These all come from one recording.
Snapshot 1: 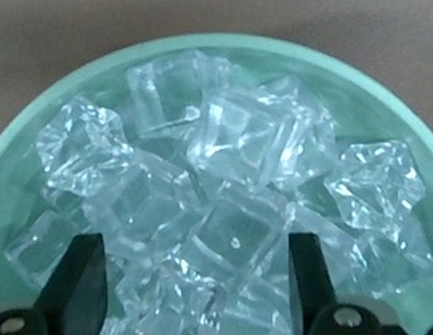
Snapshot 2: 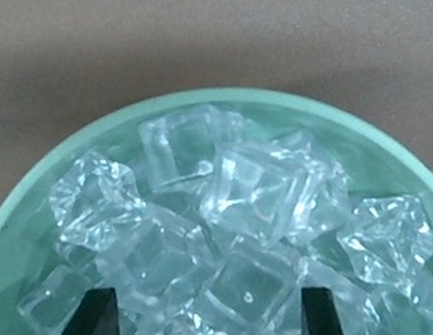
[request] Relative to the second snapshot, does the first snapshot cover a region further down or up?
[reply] down
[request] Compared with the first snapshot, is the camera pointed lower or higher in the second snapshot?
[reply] higher
